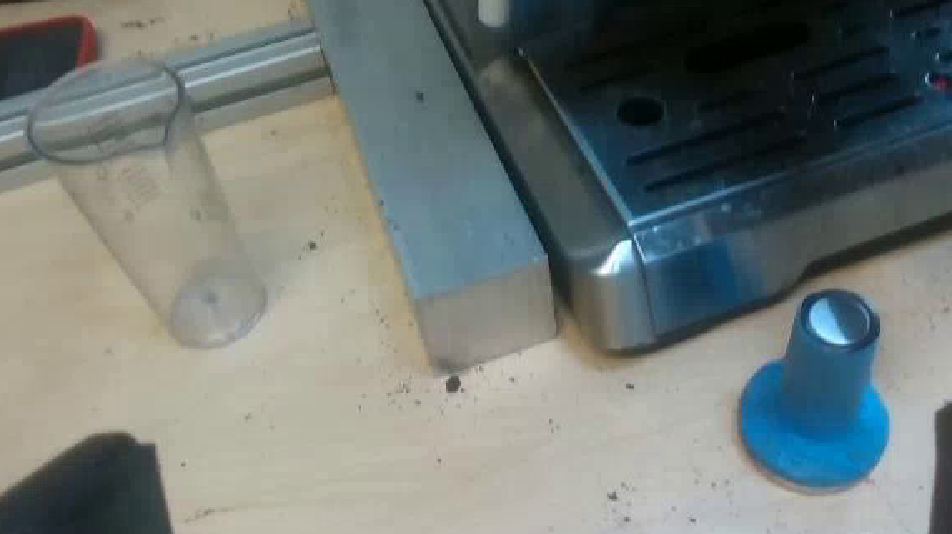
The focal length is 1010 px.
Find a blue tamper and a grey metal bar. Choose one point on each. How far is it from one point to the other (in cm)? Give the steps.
Blue tamper: pixel (814, 391), depth ≈ 32.1 cm
Grey metal bar: pixel (401, 100), depth ≈ 41.6 cm
Difference in the image plane ≈ 17.8 cm
Depth difference = 41.6 − 32.1 = 9.5 cm
Total distance = √(difference in the image plane² + depth difference²) = √(17.8² + 9.5²) = 20.2 cm
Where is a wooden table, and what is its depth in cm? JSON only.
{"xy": [468, 499], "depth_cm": 35.1}
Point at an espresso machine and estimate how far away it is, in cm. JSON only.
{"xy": [768, 84], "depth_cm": 39.8}
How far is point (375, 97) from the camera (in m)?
0.419
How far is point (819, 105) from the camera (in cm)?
38.7
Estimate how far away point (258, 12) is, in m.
0.552
